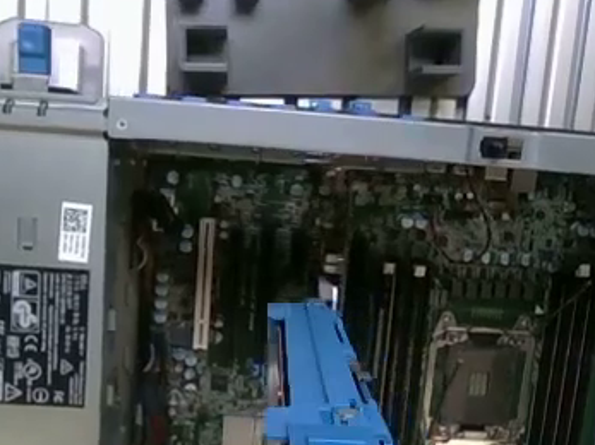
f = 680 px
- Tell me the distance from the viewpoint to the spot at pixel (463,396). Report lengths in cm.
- 47.0 cm
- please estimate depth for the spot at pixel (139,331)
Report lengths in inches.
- 16.6 in
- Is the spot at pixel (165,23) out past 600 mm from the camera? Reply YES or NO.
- NO
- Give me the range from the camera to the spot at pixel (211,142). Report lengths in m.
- 0.291 m
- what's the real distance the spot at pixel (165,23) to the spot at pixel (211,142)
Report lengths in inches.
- 7.6 in
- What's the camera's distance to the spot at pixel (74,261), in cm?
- 29.2 cm
